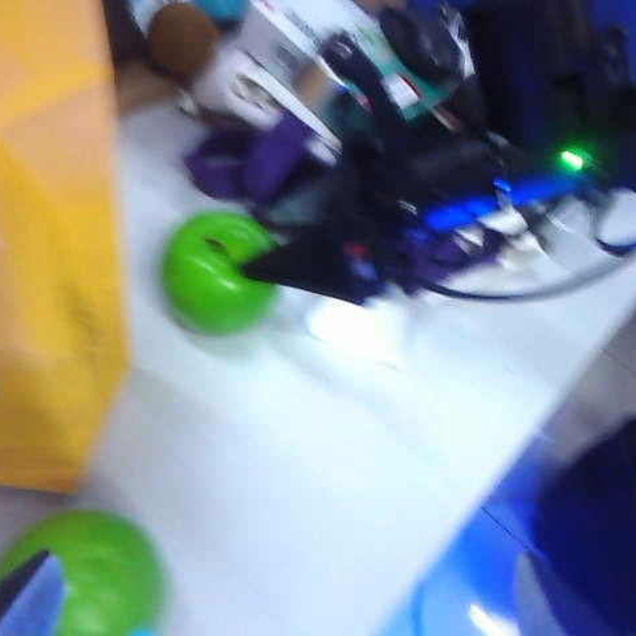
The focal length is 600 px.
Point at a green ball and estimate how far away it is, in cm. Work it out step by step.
Position in the image: (213, 298)
Opposite edges: (218, 212), (218, 333)
Apparent size = 333 - 212 = 121 px
Physical size ≈ 7.9 cm
Depth = focal length · physical size / apparent size = 600 · 7.9 / 121 = 39.2 cm
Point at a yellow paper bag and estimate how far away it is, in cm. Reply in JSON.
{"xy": [19, 334], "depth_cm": 22.1}
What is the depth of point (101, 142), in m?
0.240
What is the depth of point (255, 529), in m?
0.354
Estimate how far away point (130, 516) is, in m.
0.341
